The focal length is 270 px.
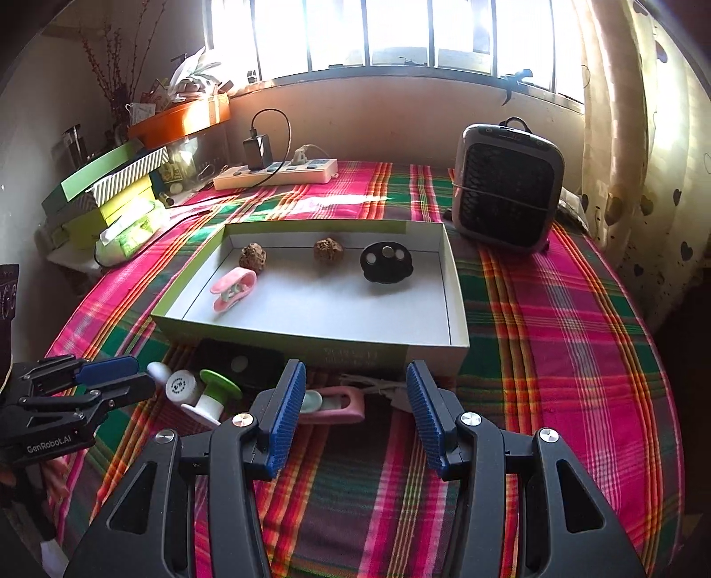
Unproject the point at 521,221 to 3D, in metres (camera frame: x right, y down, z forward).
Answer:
(0.172, -0.079, 0.235)

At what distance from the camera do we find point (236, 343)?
0.18 m

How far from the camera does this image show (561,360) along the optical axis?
169 mm

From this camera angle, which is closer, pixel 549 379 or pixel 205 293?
pixel 549 379

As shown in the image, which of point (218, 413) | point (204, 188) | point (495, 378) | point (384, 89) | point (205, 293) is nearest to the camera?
point (218, 413)

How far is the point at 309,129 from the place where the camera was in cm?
55.8

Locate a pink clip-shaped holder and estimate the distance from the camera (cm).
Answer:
[233,289], 23.0 cm

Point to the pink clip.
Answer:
[333,405]

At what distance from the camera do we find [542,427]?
136 mm

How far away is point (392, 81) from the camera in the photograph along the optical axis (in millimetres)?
443

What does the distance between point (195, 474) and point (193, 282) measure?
218mm

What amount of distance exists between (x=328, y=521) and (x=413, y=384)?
0.09 meters

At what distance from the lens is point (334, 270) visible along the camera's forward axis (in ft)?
0.85

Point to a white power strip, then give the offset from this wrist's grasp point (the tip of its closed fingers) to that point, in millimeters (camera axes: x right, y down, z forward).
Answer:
(277, 178), offset (-139, -255, 322)

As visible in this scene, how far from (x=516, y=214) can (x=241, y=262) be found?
0.916ft

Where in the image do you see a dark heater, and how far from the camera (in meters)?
(509,182), 0.220 meters

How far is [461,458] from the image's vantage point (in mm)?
65

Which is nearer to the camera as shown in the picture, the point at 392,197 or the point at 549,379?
the point at 549,379

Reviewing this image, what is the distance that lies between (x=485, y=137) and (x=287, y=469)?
0.32 m

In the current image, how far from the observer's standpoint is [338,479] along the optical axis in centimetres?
13.1

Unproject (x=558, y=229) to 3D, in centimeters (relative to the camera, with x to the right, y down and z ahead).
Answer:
(30.8, -10.3, 31.7)
